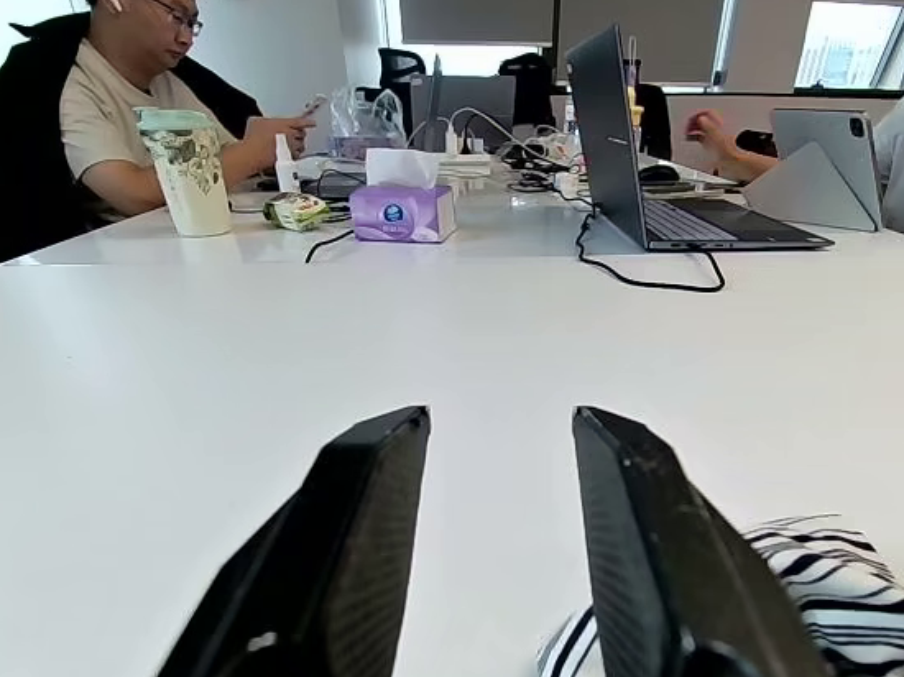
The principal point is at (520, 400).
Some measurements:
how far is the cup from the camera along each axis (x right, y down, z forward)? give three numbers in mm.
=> -411, -289, 635
